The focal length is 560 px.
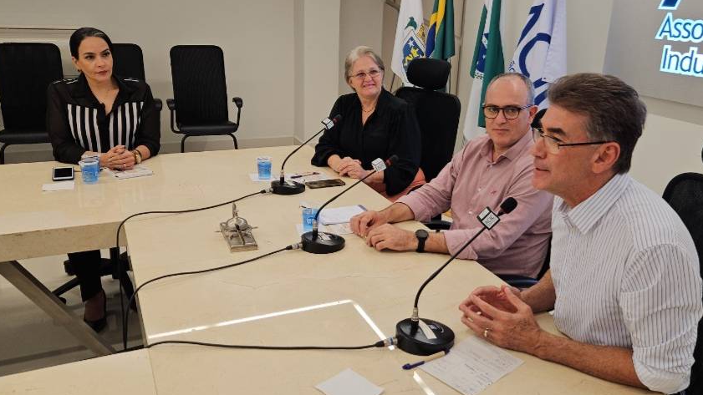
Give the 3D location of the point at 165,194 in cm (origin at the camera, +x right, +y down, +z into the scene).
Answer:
(-76, -1, 230)

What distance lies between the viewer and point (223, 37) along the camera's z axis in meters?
5.51

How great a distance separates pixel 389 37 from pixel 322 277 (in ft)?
16.0

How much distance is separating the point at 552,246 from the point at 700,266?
1.38ft

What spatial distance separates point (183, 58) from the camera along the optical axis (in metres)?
4.81

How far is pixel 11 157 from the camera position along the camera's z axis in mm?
5093

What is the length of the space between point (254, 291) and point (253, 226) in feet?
1.59

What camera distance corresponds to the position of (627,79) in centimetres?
313

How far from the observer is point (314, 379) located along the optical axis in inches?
45.6

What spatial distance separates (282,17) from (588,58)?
10.8ft

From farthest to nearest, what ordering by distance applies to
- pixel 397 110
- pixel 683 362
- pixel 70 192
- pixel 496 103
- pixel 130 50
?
pixel 130 50 > pixel 397 110 > pixel 70 192 > pixel 496 103 > pixel 683 362

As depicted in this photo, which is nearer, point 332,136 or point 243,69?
point 332,136

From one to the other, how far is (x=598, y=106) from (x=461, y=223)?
3.25 feet

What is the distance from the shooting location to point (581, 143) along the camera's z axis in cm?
124

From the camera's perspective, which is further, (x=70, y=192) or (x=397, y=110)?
(x=397, y=110)

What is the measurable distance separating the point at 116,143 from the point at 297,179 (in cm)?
101

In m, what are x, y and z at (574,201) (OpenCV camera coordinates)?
(0.54, 0.01, 1.33)

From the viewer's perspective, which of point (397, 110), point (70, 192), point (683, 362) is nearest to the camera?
point (683, 362)

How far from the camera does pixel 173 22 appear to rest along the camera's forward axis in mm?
5289

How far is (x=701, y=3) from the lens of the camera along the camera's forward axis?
2.67 m

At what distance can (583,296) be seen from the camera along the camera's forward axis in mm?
1268

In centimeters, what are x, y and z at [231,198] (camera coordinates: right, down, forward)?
(-48, 0, 227)

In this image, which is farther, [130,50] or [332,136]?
[130,50]
